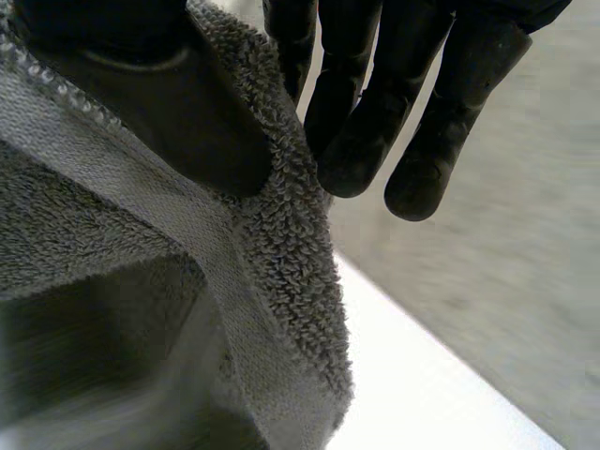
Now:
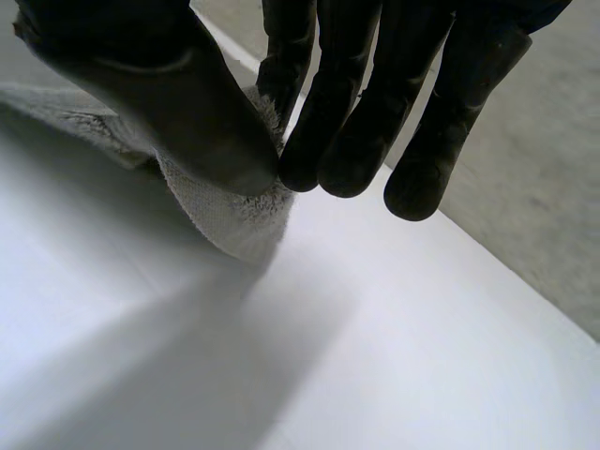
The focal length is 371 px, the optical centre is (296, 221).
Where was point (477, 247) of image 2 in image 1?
[532, 428]
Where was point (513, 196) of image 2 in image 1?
[563, 368]
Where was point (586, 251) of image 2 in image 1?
out of view
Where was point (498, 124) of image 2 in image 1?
[536, 290]
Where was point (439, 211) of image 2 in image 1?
[481, 379]
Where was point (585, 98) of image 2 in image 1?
out of view
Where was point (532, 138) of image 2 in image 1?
[576, 307]
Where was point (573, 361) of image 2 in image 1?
out of view
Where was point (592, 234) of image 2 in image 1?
out of view
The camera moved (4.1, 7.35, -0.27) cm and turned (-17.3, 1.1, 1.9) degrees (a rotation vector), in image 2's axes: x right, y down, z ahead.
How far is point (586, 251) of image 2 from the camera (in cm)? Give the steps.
In image 1: out of view, so can't triangulate
Depth ≈ 55.8 cm
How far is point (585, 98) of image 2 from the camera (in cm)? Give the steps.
In image 1: out of view, so can't triangulate
Depth ≈ 51.6 cm
